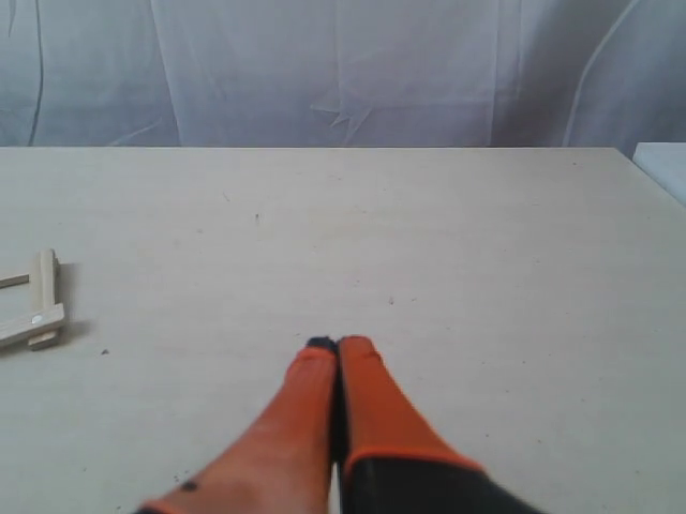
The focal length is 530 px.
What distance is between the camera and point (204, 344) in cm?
37.7

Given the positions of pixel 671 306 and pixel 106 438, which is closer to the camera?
pixel 106 438

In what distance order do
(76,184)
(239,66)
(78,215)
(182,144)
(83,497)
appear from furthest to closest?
(182,144) → (239,66) → (76,184) → (78,215) → (83,497)

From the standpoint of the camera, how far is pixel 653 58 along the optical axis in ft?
2.334

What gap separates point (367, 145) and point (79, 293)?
0.475m

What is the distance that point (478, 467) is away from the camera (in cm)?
29.7

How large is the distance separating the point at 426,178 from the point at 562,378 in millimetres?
300

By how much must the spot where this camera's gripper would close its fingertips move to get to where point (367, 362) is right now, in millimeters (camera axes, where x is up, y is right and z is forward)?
(7, 5, -18)

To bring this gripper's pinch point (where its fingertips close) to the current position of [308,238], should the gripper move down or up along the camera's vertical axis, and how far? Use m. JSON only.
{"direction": "up", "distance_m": 0.029}

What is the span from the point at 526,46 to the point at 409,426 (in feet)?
2.379

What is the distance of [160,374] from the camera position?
354mm

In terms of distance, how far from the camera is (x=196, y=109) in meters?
0.766

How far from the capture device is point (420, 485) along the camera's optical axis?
0.212ft

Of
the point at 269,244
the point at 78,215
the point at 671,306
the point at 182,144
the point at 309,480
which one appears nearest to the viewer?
the point at 309,480

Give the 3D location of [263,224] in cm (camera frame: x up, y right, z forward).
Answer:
(1.1, -7.7, 51.6)

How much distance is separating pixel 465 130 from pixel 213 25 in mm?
377

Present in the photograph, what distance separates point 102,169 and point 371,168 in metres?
0.313

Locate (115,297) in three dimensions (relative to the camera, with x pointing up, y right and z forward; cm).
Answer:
(-4.9, -18.0, 42.2)

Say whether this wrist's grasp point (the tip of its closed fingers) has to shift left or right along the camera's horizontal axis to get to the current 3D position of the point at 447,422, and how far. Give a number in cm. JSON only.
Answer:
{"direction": "right", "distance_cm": 6.5}

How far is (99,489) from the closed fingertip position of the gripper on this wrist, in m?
0.235

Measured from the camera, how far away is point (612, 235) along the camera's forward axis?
49.7 cm

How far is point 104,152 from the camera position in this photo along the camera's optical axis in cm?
66.1

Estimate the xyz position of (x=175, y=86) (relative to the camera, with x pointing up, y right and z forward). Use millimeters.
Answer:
(211, -234, 749)

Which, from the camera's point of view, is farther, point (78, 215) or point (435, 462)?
point (78, 215)

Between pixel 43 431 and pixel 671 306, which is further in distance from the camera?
pixel 671 306

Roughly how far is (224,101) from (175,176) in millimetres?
198

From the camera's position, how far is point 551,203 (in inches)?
21.53
